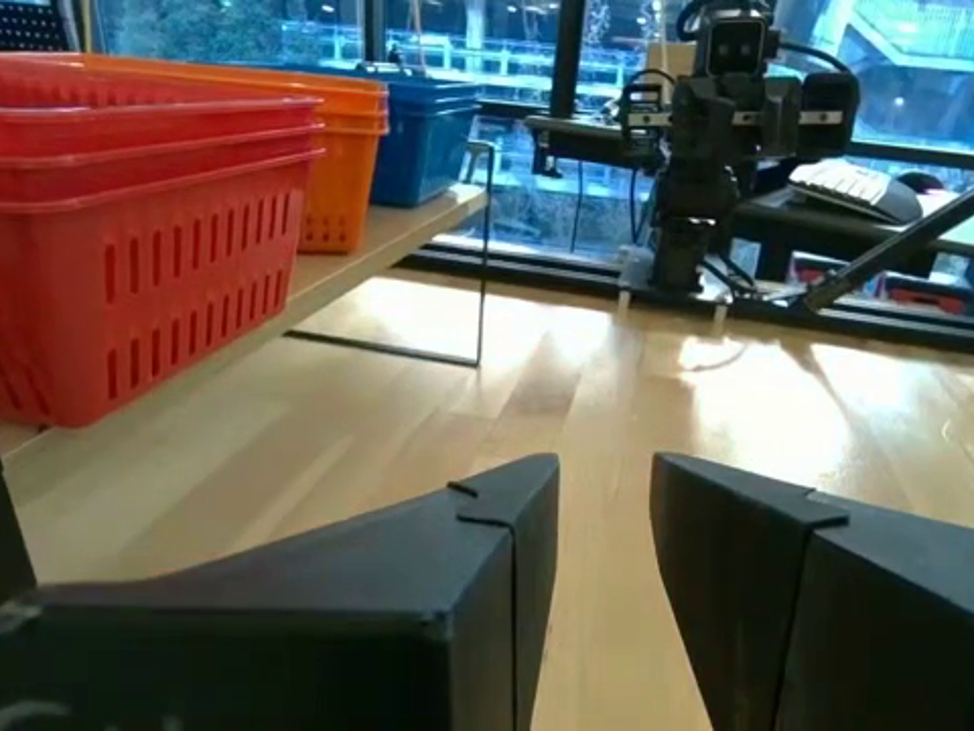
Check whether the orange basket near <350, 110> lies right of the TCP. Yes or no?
no

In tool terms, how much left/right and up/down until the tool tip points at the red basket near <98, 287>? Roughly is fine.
12 centimeters to the left, then 2 centimeters up

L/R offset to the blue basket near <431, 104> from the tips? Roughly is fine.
8 centimeters to the left

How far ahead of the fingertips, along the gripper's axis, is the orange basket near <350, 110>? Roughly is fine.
approximately 20 centimeters

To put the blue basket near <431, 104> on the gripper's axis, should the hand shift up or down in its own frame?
up

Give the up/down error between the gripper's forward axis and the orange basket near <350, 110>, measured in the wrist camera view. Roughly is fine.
7 centimeters up

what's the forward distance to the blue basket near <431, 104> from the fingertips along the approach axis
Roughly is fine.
approximately 32 centimeters

